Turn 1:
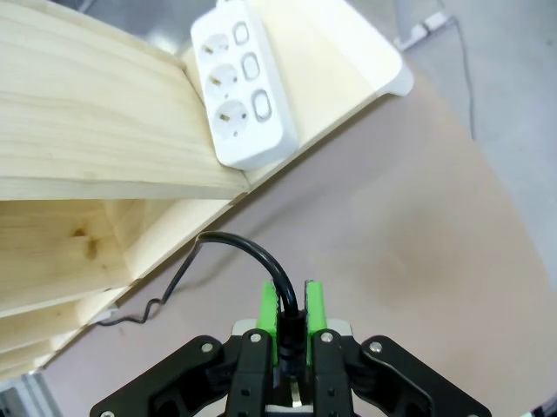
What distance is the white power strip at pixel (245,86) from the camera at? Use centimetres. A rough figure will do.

27

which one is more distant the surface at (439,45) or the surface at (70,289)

surface at (439,45)

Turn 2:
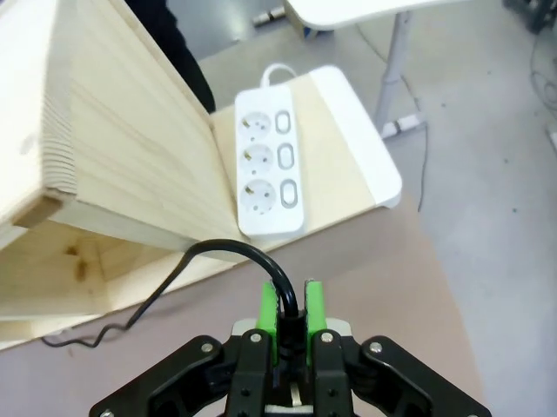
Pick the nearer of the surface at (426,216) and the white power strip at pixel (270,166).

white power strip at pixel (270,166)

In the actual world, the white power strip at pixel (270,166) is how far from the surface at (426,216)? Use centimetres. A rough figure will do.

115

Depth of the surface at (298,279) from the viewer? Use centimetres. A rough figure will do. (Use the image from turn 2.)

40

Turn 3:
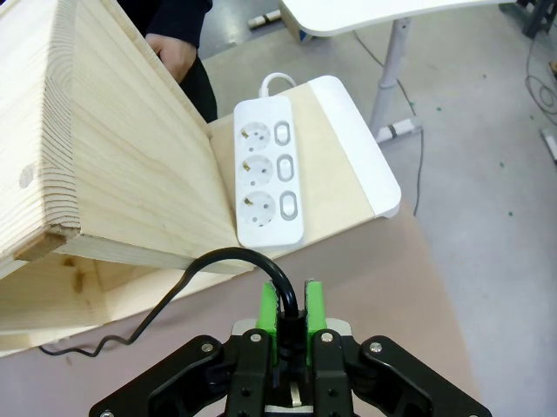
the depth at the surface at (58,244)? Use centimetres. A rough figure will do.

9

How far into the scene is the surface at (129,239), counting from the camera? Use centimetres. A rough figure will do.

12

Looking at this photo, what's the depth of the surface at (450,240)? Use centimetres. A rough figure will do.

125

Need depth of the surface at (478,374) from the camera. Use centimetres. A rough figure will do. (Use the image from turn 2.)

33

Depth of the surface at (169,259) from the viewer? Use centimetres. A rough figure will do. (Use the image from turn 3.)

16

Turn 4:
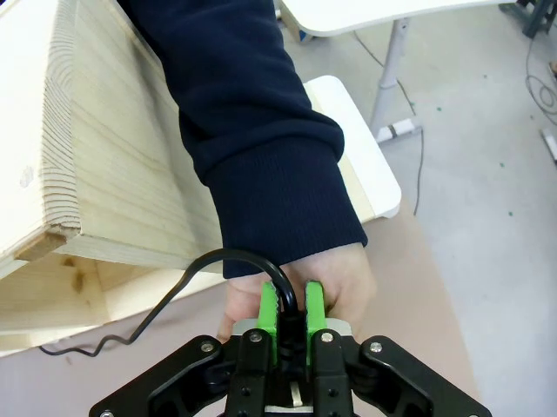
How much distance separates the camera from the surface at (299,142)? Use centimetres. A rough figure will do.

17

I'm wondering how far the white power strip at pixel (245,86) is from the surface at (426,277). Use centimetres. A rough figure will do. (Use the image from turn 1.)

26

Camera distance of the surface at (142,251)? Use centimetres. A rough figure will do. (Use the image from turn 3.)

13

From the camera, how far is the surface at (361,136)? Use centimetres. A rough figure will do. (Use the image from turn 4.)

37

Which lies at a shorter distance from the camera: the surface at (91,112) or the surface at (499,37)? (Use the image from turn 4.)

surface at (91,112)

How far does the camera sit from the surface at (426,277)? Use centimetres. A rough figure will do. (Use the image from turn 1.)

30

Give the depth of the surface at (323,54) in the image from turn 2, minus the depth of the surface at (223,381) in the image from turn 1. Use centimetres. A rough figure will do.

147

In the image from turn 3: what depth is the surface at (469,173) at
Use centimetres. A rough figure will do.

130

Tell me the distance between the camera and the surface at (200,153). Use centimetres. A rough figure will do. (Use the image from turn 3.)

31

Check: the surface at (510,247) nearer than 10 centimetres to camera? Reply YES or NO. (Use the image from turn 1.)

NO

